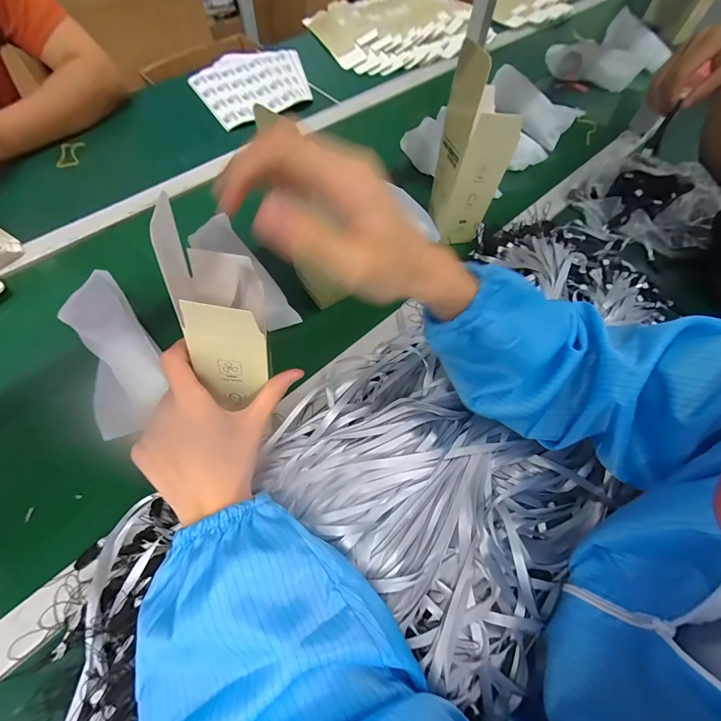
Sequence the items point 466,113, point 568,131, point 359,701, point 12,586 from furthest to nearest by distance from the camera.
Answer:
point 568,131 → point 466,113 → point 12,586 → point 359,701

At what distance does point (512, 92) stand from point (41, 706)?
3.610 feet

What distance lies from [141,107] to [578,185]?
954mm

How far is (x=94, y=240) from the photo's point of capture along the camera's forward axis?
0.531 m

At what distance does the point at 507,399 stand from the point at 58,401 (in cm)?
57.4

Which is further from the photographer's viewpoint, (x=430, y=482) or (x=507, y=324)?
(x=430, y=482)

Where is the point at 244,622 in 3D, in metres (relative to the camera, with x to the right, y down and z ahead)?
(-0.068, 0.152, 0.199)

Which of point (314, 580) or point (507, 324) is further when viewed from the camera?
point (507, 324)

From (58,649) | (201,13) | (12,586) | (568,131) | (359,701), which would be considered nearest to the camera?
(359,701)

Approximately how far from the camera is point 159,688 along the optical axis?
0.679 feet

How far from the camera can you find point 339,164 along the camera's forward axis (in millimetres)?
169

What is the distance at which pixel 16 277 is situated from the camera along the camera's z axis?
0.488m

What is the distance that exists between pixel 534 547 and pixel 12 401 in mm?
643

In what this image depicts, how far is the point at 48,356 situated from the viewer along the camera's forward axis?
480mm

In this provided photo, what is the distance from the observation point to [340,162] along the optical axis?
0.555 ft

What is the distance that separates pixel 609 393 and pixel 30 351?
2.245ft

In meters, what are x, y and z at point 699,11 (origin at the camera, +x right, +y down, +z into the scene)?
(1.036, -1.069, 1.047)

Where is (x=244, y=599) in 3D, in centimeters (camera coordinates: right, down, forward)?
(-6.9, 14.2, 20.3)

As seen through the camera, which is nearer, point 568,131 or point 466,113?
point 466,113

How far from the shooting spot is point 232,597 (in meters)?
0.202

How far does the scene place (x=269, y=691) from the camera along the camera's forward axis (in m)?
0.190

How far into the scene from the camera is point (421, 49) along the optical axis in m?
0.862

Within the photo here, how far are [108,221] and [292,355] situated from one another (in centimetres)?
39.9
